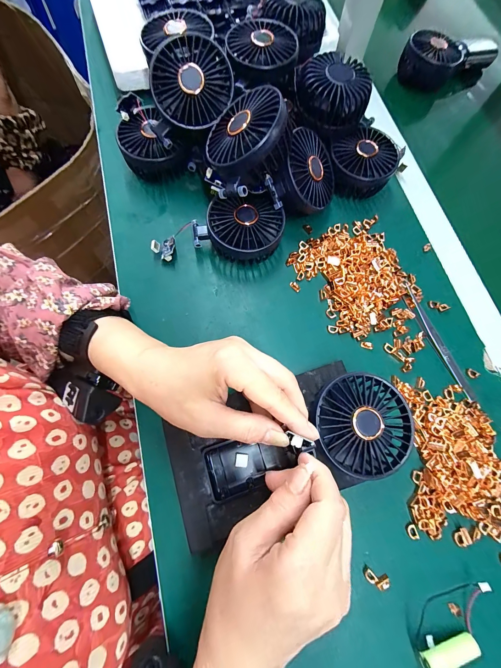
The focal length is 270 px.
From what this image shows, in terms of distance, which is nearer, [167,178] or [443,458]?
[443,458]

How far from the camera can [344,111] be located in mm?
317

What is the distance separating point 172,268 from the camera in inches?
12.80

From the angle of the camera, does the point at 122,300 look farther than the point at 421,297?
No

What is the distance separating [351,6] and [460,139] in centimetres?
60.0

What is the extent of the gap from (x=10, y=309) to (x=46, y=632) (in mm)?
226

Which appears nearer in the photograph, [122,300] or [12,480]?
[12,480]

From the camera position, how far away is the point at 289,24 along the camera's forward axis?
0.35 meters

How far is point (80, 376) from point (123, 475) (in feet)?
0.41

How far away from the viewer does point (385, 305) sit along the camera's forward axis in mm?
317

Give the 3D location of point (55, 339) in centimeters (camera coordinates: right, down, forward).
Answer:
(-16.3, 0.5, 22.3)

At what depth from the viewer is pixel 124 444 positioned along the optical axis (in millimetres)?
298

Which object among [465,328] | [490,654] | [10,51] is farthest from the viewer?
[10,51]

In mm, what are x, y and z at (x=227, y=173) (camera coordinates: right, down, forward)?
(-23, -159, 263)

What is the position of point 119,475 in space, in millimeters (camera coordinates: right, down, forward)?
(-138, 149, 281)

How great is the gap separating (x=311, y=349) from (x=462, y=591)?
0.833ft

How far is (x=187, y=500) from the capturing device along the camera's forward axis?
234 mm

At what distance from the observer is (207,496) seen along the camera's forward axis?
9.28 inches

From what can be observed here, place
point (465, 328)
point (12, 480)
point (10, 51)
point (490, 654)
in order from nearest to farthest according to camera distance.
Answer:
point (12, 480)
point (490, 654)
point (465, 328)
point (10, 51)

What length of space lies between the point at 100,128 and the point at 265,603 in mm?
549

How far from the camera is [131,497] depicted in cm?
28.0

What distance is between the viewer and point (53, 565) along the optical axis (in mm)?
180

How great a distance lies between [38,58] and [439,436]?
1292 millimetres
